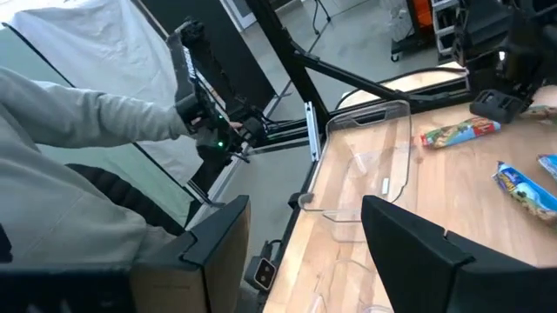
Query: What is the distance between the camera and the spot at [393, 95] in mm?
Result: Roughly 631mm
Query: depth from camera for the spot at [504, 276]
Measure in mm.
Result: Roughly 48mm
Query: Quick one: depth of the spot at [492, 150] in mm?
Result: Roughly 474mm
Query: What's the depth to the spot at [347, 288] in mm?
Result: Roughly 433mm
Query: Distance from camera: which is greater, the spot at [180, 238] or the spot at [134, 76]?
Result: The spot at [134, 76]
